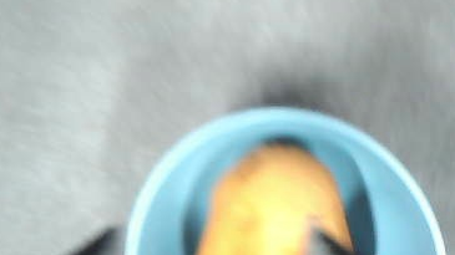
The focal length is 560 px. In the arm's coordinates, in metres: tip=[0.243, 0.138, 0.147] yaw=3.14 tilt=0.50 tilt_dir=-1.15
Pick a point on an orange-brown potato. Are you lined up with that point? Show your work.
Orange-brown potato: at (278, 194)
Going straight down, the gripper lands at: (264, 216)
Gap right in the image ≈ 0.005 m
Gap up in the image ≈ 0.008 m
Image right, in the arm's axes = (cos(yaw), sin(yaw)) = (cos(3.14), sin(3.14)) = (-1.000, 0.002)
Image up, in the arm's axes = (-sin(yaw), cos(yaw)) = (-0.002, -1.000)
Move = gap right × image right + gap up × image up = 0.005 × (-1.000, 0.002) + 0.008 × (-0.002, -1.000) = (-0.005, -0.008) m
Target = tip + move = (0.243, 0.138) + (-0.005, -0.008) = (0.238, 0.130) m
Distance to move = √((-0.005)² + (-0.008)²) = 0.009 m
Lined up (within 0.02 m)? 0.009 < 0.02, so yes
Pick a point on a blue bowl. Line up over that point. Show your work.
Blue bowl: at (394, 230)
Going straight down, the gripper lands at: (264, 216)
Gap right in the image ≈ 0.049 m
Gap up in the image ≈ -0.007 m
Image right, in the arm's axes = (cos(yaw), sin(yaw)) = (cos(3.14), sin(3.14)) = (-1.000, 0.002)
Image up, in the arm's axes = (-sin(yaw), cos(yaw)) = (-0.002, -1.000)
Move = gap right × image right + gap up × image up = 0.049 × (-1.000, 0.002) + (-0.007) × (-0.002, -1.000) = (-0.049, 0.007) m
Target = tip + move = (0.243, 0.138) + (-0.049, 0.007) = (0.194, 0.145) m
Distance to move = √((-0.049)² + 0.007²) = 0.049 m
Lined up to begin with (within 0.02 m)? 0.049 ≥ 0.02, so no
